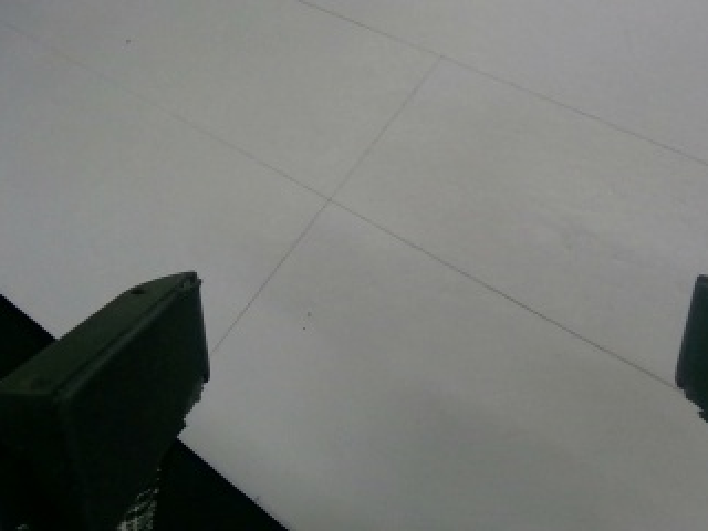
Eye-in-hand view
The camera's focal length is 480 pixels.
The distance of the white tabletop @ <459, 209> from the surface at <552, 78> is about 8.1 cm.
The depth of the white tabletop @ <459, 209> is 19.7 cm.
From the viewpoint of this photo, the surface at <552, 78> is 21.4 cm away.
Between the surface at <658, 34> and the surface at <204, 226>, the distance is 22.8 cm.
